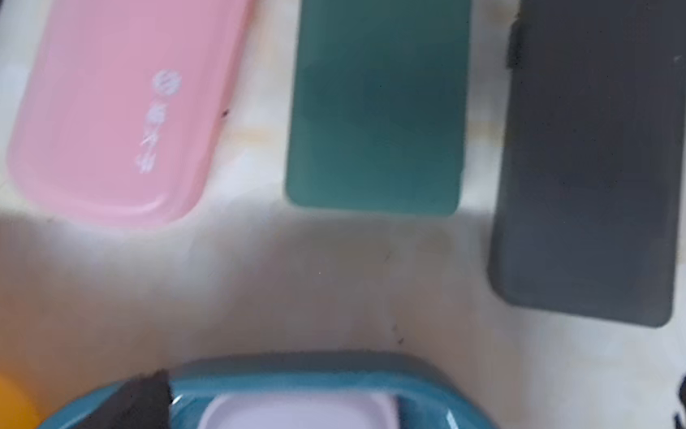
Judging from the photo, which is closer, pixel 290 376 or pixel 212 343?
pixel 290 376

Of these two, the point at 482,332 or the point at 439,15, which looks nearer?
the point at 439,15

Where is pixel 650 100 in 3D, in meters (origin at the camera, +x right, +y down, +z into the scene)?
(0.126, -0.042, 0.203)

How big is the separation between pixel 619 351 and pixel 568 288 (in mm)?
47

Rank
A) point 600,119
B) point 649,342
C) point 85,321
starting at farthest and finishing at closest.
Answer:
point 85,321 → point 649,342 → point 600,119

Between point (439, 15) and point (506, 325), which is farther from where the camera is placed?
point (506, 325)

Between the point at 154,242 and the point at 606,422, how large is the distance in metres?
0.203

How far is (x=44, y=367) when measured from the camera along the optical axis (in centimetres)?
25.7

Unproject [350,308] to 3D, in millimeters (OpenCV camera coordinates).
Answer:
(5, 35, 243)

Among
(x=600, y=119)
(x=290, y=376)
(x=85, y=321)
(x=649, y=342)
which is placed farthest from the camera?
(x=85, y=321)

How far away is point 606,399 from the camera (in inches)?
9.14

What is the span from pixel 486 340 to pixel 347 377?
8.3 cm

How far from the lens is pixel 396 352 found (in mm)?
241

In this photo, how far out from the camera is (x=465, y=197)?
0.236m

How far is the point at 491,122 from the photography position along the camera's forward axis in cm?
23.4

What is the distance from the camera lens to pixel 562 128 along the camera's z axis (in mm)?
208

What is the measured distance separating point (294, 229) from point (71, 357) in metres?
0.102

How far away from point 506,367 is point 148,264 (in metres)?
0.157

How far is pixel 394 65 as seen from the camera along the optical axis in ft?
0.705

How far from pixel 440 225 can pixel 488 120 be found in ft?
0.157

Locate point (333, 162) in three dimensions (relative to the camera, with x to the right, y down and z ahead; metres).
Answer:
(-0.002, -0.020, 0.220)

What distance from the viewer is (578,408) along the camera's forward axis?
0.767ft

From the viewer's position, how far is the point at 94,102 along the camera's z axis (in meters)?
0.235
